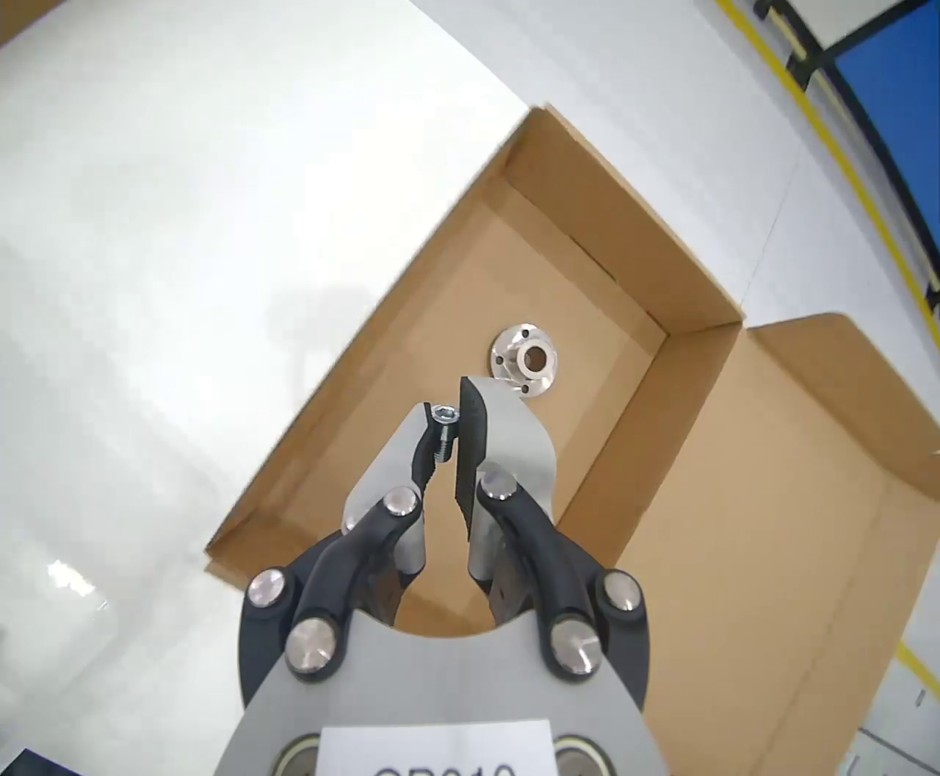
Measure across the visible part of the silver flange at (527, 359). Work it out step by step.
Real size ≈ 5.0 cm
Opposite edges: (496, 338), (554, 378)
Size in pixels = √((554 − 496)² + (378 − 338)²) = 70 px
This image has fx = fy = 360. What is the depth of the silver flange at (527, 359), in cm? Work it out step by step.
Depth = focal length × real size ÷ size in pixels = 360 × 5.0 ÷ 70 = 25.7 cm
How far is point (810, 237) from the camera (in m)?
1.096
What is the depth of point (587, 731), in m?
0.046
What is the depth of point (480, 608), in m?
0.260
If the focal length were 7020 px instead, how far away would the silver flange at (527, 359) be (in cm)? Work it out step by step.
Depth = focal length × real size ÷ size in pixels = 7020 × 5.0 ÷ 70 = 501.4 cm
